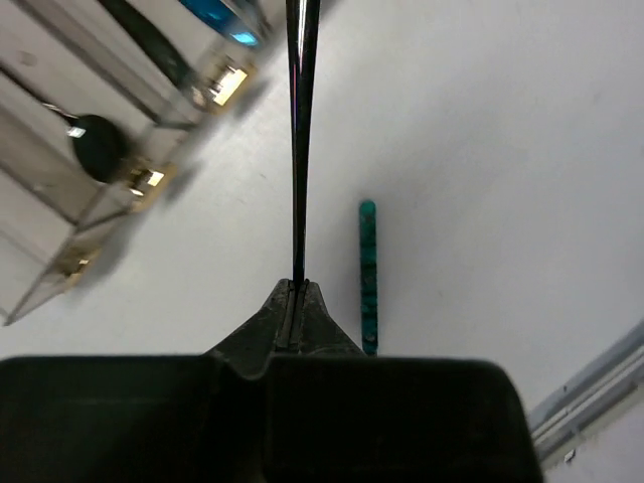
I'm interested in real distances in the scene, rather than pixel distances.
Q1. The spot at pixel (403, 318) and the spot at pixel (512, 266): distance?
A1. 9.0 cm

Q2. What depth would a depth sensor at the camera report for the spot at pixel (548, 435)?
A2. 33.5 cm

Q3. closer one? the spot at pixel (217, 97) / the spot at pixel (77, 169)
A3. the spot at pixel (217, 97)

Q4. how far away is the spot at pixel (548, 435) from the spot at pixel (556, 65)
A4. 29.4 cm

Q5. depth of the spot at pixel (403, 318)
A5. 30.4 cm

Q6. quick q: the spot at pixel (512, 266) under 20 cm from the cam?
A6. no

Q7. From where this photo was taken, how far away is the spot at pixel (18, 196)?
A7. 28.0 cm

